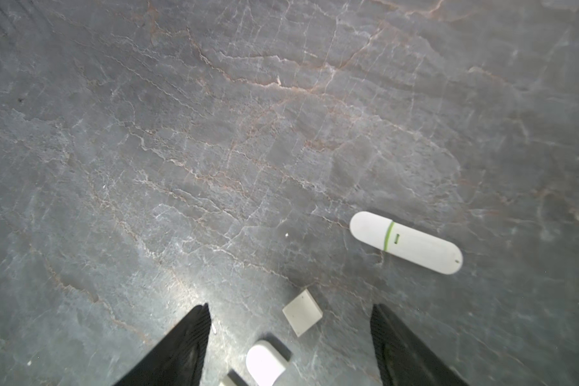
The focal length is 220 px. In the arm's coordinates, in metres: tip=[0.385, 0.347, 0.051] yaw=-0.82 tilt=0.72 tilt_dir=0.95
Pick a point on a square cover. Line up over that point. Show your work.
Square cover: pixel (302, 312)
Going straight down, the gripper lands at: (301, 299)
Offset right in the picture ≈ 0.001 m
Offset up in the picture ≈ -0.006 m
Picture right, in the arm's axes = (cos(yaw), sin(yaw)) = (cos(-0.82), sin(-0.82)) = (0.682, -0.731)
Picture up, in the arm's axes = (-sin(yaw), cos(yaw)) = (0.731, 0.682)
Move = offset right × picture right + offset up × picture up = 0.001 × (0.682, -0.731) + (-0.006) × (0.731, 0.682) = (-0.004, -0.005) m
Goal = tip + move = (0.385, 0.347) + (-0.004, -0.005) = (0.381, 0.342) m
Length of the move = √((-0.004)² + (-0.005)²) = 0.006 m
Lined up already (within 0.02 m)? 0.006 < 0.02, so yes
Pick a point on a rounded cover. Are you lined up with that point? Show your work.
Rounded cover: pixel (265, 364)
Going straight down, the gripper lands at: (301, 299)
Offset right in the picture ≈ -0.020 m
Offset up in the picture ≈ -0.032 m
Picture right, in the arm's axes = (cos(yaw), sin(yaw)) = (cos(-0.82), sin(-0.82)) = (0.682, -0.731)
Picture up, in the arm's axes = (-sin(yaw), cos(yaw)) = (0.731, 0.682)
Move = offset right × picture right + offset up × picture up = -0.020 × (0.682, -0.731) + (-0.032) × (0.731, 0.682) = (-0.037, -0.007) m
Goal = tip + move = (0.385, 0.347) + (-0.037, -0.007) = (0.348, 0.340) m
Length of the move = √((-0.037)² + (-0.007)²) = 0.038 m
Lined up (within 0.02 m)? 0.038 ≥ 0.02, so no
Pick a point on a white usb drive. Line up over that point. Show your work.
White usb drive: pixel (405, 242)
Going straight down, the gripper lands at: (301, 299)
Offset right in the picture ≈ 0.059 m
Offset up in the picture ≈ 0.031 m
Picture right, in the arm's axes = (cos(yaw), sin(yaw)) = (cos(-0.82), sin(-0.82)) = (0.682, -0.731)
Picture up, in the arm's axes = (-sin(yaw), cos(yaw)) = (0.731, 0.682)
Move = offset right × picture right + offset up × picture up = 0.059 × (0.682, -0.731) + 0.031 × (0.731, 0.682) = (0.063, -0.022) m
Goal = tip + move = (0.385, 0.347) + (0.063, -0.022) = (0.448, 0.325) m
Length of the move = √(0.063² + (-0.022)²) = 0.067 m
Lined up already (within 0.02 m)? 0.067 ≥ 0.02, so no
